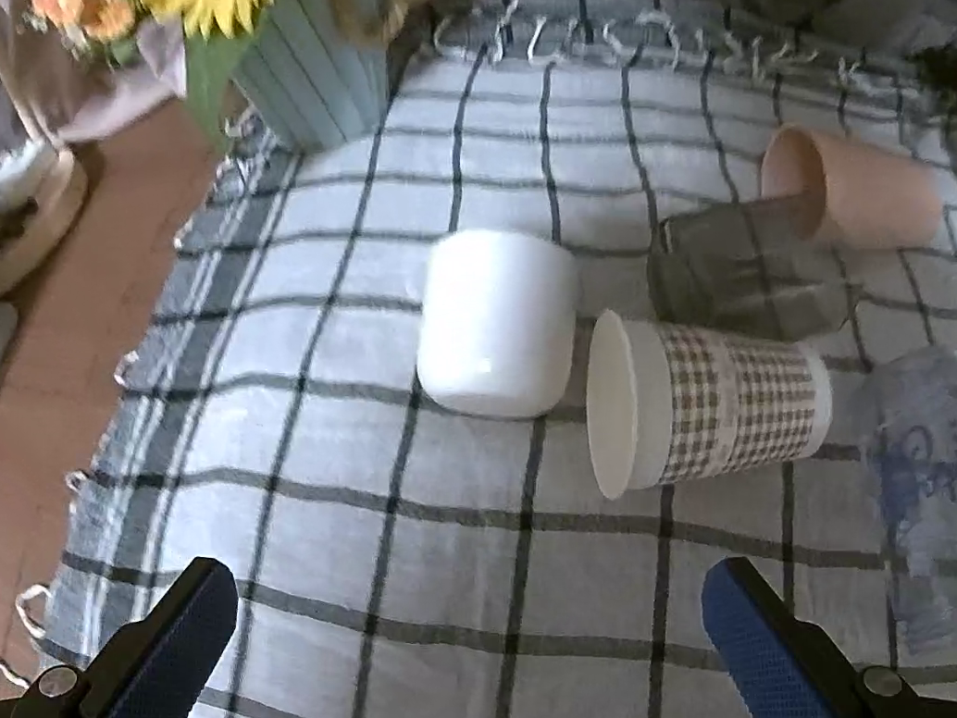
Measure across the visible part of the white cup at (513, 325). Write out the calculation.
Physical span ≈ 6.1 cm
Endpoints: (423, 316), (574, 332)
Span in the image = √((574 - 423)² + (332 - 316)²) = 152 px
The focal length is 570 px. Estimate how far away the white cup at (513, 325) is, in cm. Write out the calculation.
Distance = focal length × physical span / span in the image = 570 × 6.1 / 152 = 22.9 cm
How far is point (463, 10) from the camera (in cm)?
38.9
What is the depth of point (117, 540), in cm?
25.2
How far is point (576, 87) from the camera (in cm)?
37.7
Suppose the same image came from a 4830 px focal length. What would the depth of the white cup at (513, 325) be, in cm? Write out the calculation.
Distance = focal length × physical span / span in the image = 4830 × 6.1 / 152 = 193.8 cm
